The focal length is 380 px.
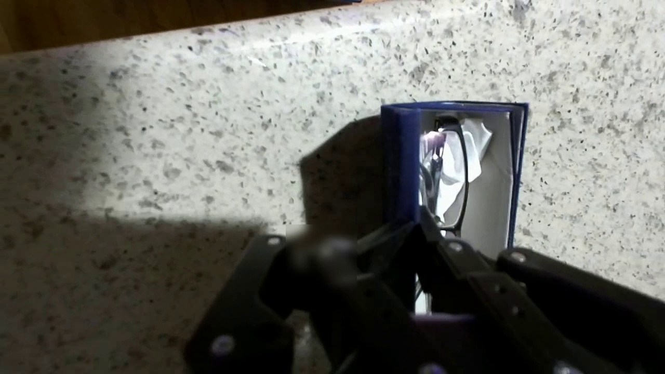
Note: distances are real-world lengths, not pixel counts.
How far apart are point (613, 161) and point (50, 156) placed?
382 millimetres

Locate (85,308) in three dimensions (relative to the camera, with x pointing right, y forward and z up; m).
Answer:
(-0.141, 0.215, -0.069)

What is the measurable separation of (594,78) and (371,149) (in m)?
0.178

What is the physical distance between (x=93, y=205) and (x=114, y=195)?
0.039 ft

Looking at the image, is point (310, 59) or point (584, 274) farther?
point (310, 59)

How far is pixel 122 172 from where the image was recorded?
20.5 centimetres

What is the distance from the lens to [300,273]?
0.112 meters

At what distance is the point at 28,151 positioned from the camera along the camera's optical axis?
7.55 inches

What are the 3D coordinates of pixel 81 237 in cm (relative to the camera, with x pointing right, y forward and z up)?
(-13.8, 20.7, -2.7)

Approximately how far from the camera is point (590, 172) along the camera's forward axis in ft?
0.978

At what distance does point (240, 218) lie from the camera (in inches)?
8.99

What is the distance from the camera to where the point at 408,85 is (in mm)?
237

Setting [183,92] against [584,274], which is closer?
[584,274]

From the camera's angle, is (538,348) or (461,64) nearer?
(538,348)

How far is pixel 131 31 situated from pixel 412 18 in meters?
1.091

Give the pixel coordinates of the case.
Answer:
[402, 161]

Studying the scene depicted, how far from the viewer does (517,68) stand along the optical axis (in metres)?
0.257

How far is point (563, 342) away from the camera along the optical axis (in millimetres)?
77
